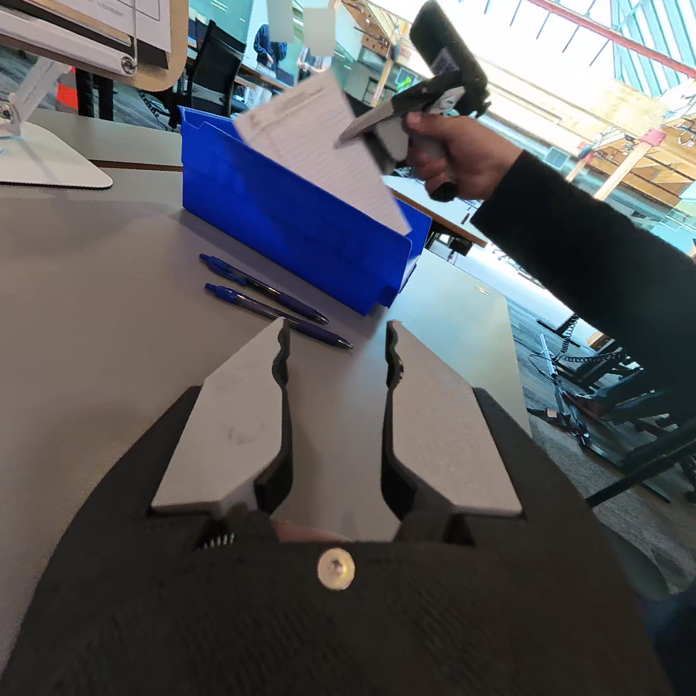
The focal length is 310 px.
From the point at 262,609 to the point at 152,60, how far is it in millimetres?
435

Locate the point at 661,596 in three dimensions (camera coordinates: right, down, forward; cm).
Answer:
(43.7, 34.8, 45.2)

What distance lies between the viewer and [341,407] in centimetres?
24.3

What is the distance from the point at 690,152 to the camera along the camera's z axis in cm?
507.9

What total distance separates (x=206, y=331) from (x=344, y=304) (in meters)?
0.174

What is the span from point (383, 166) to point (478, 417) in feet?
1.324

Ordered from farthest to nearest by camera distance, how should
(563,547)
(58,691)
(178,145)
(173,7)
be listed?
(178,145) > (173,7) > (563,547) > (58,691)

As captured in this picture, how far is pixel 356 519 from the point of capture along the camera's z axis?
18.0cm

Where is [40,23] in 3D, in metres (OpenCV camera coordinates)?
(-0.220, -0.231, 0.219)

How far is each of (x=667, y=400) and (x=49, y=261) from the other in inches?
107.00

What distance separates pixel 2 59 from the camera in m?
2.831

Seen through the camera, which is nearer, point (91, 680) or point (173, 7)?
point (91, 680)

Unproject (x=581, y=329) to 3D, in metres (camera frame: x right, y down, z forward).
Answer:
(3.098, -0.248, 4.291)

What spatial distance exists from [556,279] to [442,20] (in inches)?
12.43

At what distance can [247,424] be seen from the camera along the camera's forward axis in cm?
7.9

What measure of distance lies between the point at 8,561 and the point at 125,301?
16.8cm

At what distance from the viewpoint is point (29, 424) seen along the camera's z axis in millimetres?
143

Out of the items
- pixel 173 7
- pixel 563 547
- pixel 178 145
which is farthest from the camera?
pixel 178 145

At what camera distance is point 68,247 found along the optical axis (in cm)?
24.3

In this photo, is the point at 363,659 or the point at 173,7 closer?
the point at 363,659

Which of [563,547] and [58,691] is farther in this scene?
[563,547]

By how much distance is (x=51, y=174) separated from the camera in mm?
307

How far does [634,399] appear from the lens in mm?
2135
